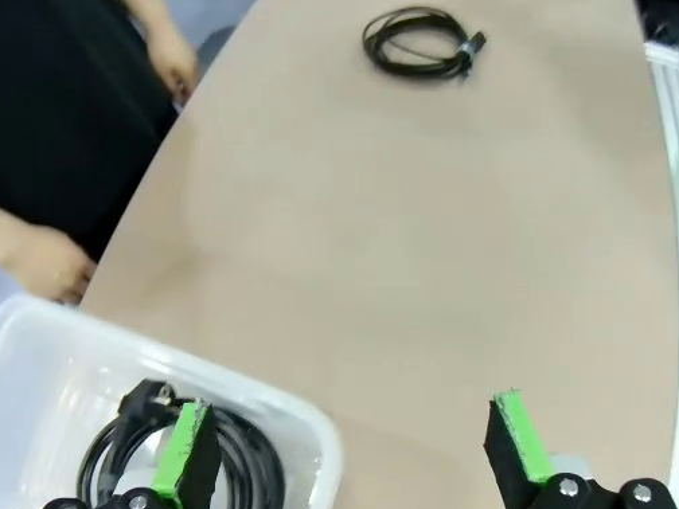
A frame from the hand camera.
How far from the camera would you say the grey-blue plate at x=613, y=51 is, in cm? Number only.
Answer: grey-blue plate not visible
If I'm looking through this camera, how far away is the point at x=78, y=104, in cm? Number only.
Answer: 53.5
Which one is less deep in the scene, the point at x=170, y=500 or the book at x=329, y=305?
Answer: not in view
Compute the depth of the bin at x=0, y=359 in camera coordinates. Use cm. Number only.
Answer: 35.7
